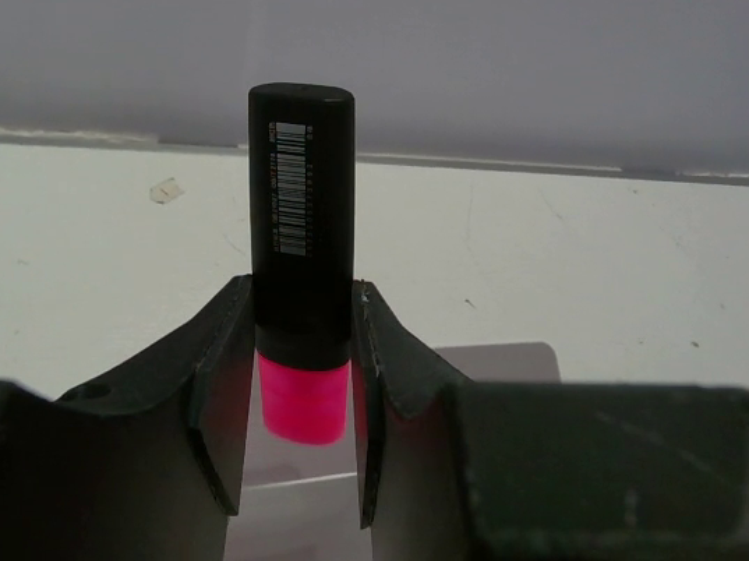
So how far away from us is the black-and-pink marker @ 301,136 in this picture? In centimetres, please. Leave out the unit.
11.6
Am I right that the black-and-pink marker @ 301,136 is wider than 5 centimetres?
no
